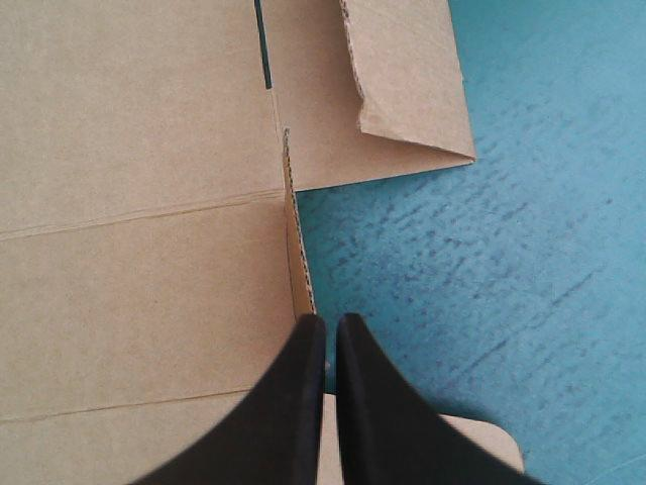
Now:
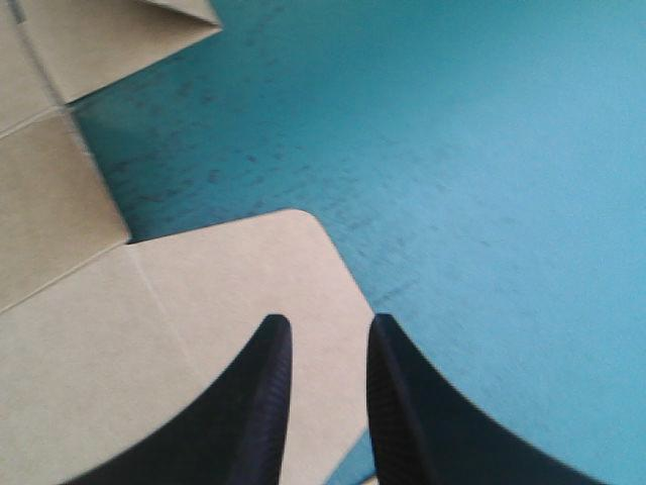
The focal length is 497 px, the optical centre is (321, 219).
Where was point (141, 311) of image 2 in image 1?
hidden
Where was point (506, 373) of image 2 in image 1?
out of view
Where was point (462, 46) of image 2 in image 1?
out of view
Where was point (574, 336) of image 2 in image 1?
out of view
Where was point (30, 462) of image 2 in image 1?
out of view
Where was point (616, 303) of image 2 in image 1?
out of view
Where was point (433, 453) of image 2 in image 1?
on the gripper
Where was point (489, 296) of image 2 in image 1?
out of view
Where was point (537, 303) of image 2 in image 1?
out of view
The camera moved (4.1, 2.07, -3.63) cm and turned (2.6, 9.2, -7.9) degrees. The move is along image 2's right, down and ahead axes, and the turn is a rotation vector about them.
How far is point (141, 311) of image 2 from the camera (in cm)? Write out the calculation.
Match in image 1: hidden, so can't triangulate
Depth ≈ 28.2 cm
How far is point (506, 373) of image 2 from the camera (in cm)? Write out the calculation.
Match in image 1: out of view, so can't triangulate
Depth ≈ 30.3 cm
